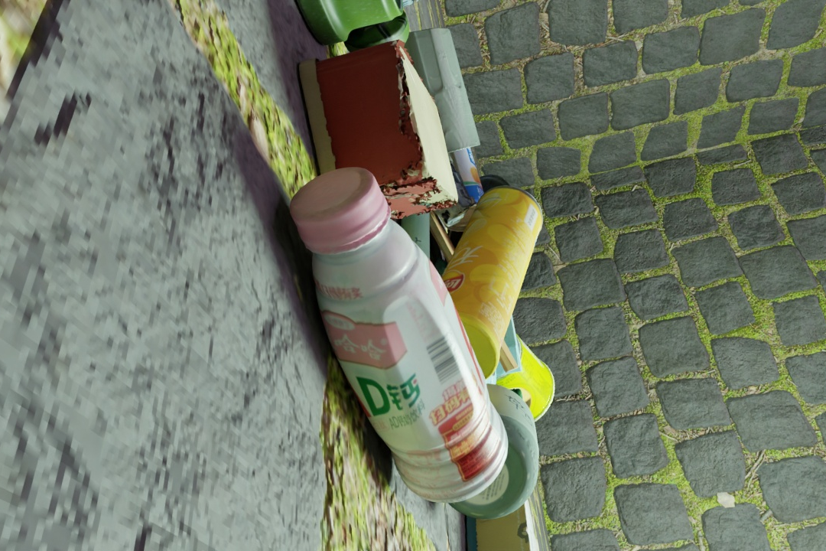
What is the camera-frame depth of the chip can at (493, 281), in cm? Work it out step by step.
Opposite edges: (530, 194), (478, 362)
Physical span across the view ≈ 15.4 cm
Apparent span = √((530 − 478)² + (362 − 194)²) = 176 px
Focal length ≈ 700 px
Depth = focal length × physical span ÷ apparent span = 700 × 15.4 ÷ 176 = 61.2 cm
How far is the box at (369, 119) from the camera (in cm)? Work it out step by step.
Opposite edges: (358, 50), (396, 219)
Physical span across the view ≈ 11.4 cm
Apparent span = √((396 − 358)² + (219 − 50)²) = 173 px
Depth = focal length × physical span ÷ apparent span = 700 × 11.4 ÷ 173 = 46.1 cm
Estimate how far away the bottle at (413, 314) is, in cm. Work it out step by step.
Opposite edges: (331, 170), (466, 500)
Physical span across the view ≈ 18.3 cm
Apparent span = √((466 − 331)² + (500 − 170)²) = 357 px
Depth = focal length × physical span ÷ apparent span = 700 × 18.3 ÷ 357 = 35.9 cm
